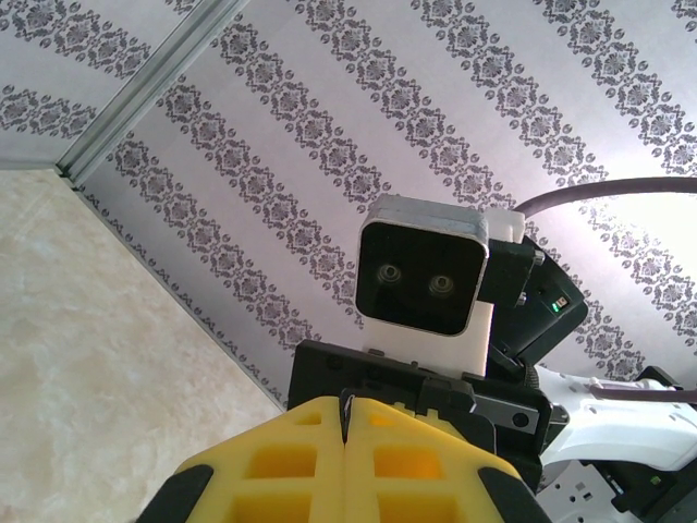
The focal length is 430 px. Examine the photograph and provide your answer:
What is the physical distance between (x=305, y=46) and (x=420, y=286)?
63.3cm

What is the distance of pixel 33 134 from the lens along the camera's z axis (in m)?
0.62

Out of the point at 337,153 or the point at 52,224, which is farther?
the point at 337,153

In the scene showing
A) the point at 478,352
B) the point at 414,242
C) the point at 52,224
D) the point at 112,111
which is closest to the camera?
the point at 414,242

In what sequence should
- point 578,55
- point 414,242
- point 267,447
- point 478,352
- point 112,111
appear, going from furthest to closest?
point 112,111 > point 578,55 > point 478,352 > point 414,242 > point 267,447

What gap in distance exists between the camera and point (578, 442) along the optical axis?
0.999 feet

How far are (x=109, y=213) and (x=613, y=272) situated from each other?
0.88 meters

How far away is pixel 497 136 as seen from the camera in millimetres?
676

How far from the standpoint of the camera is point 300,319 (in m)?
0.77

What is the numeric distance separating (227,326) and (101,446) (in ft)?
1.24

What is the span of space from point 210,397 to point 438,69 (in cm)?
59.3

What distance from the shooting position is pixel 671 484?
0.37m

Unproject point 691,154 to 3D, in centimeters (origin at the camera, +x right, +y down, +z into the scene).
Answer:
(54.2, -17.2, 65.6)

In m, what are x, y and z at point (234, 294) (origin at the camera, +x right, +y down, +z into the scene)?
(-0.191, 0.053, 0.769)

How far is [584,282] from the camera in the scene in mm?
714

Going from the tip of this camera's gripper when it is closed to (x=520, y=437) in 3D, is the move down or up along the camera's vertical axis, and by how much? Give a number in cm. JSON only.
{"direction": "down", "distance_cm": 3.6}

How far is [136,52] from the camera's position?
636 mm

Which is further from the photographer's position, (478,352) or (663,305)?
(663,305)

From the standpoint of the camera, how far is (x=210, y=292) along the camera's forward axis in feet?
2.53

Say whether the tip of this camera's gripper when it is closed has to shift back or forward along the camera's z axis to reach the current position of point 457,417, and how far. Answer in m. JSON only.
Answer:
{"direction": "forward", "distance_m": 0.053}

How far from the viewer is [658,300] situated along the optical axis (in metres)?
0.71

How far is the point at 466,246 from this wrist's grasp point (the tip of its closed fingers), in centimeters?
7.6

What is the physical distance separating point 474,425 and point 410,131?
609 mm

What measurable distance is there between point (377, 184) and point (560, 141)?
11.60 inches

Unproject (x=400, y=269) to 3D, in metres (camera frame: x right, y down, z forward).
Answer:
(0.021, 0.002, 0.155)

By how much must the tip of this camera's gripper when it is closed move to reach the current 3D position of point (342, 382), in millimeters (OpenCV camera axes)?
(0, 13, 77)

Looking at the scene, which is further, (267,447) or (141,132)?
(141,132)
